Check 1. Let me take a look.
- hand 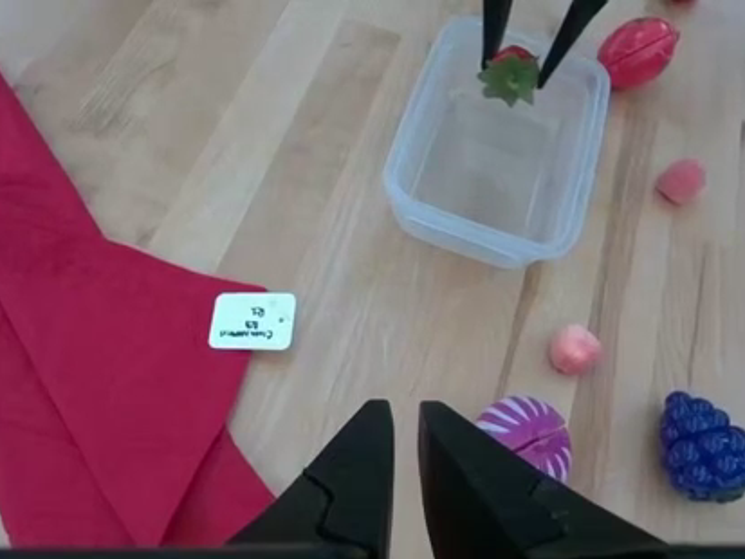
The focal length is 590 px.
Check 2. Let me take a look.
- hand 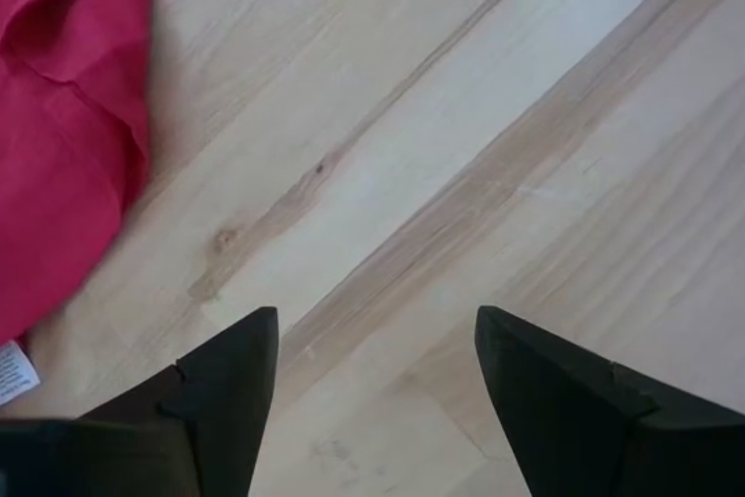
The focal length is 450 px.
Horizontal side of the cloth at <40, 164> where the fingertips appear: right
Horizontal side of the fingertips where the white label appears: left
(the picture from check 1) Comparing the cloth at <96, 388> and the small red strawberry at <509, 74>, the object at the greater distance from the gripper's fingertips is the small red strawberry.
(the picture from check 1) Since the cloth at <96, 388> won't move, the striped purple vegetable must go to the left in the image to meet it.
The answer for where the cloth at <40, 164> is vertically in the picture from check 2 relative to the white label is up.
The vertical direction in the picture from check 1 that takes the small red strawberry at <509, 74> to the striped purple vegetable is down.
